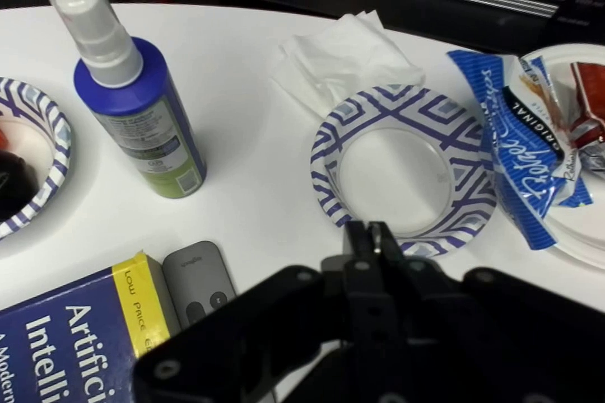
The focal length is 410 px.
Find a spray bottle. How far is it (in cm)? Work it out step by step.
Location: (126, 90)
Endpoints: (90, 108), (171, 77)
Apparent size = √((171 - 90)² + (108 - 77)²) = 87 px
Real size ≈ 4.6 cm
Depth = focal length × real size / apparent size = 410 × 4.6 / 87 = 21.7 cm
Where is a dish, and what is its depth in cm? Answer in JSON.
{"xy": [599, 233], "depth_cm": 34.4}
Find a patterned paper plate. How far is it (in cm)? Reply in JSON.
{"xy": [410, 108], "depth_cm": 35.8}
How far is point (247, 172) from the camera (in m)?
0.36
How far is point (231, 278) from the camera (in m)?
0.33
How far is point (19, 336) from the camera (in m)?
0.27
